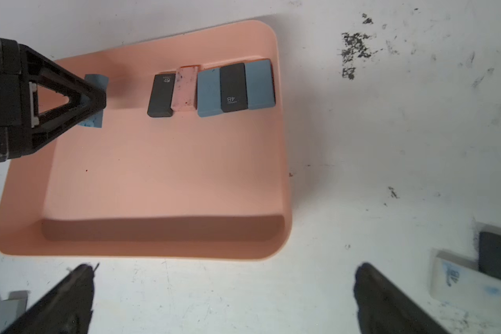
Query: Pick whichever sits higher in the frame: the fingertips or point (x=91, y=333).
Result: the fingertips
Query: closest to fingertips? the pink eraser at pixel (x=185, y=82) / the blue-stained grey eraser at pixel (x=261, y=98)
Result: the blue-stained grey eraser
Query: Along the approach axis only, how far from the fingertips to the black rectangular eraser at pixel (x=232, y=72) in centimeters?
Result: around 19.5 centimetres
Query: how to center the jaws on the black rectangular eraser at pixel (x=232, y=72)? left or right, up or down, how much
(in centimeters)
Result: 0.7 centimetres to the right, 1.7 centimetres up
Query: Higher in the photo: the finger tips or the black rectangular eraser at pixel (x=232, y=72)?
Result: the black rectangular eraser at pixel (x=232, y=72)
